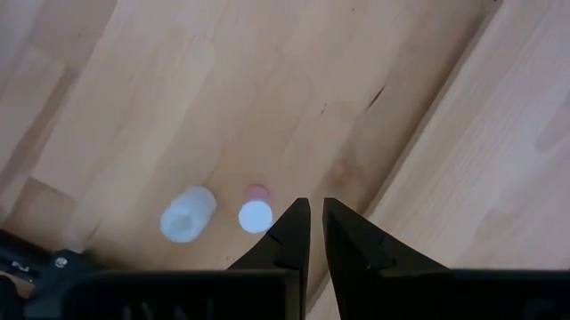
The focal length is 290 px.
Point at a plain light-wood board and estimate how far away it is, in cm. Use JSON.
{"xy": [474, 199], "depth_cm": 25.3}
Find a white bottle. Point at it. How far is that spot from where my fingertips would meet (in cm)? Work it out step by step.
Where the fingertips would meet: pixel (314, 213), depth ≈ 11.0 cm
White bottle: pixel (184, 219), depth ≈ 22.2 cm
Forward = object depth − fingertip depth = 22.2 − 11.0 = 11.2 cm
Right of the fingertips ≈ -9.0 cm
Down from the fingertips ≈ 2.4 cm
Distance = √(forward² + right² + down²) = √(11.2² + (-9.0)² + 2.4²) = 14.6 cm
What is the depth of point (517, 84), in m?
0.239
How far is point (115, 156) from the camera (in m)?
0.267
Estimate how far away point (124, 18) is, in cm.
24.9
